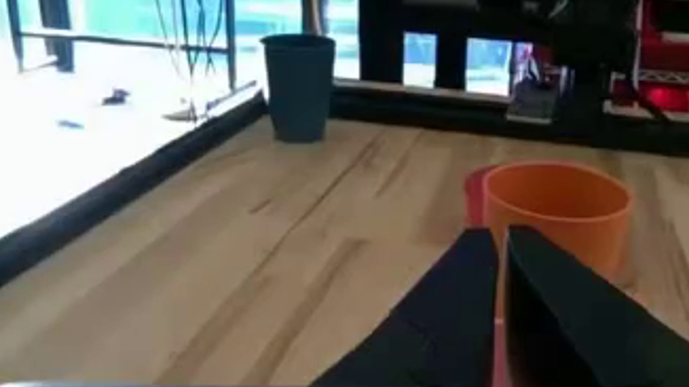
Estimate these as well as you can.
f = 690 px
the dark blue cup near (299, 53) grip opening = 6.4 cm
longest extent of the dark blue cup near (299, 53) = 11.1 cm
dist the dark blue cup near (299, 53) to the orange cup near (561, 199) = 33.2 cm
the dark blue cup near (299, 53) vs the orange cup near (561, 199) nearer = the orange cup
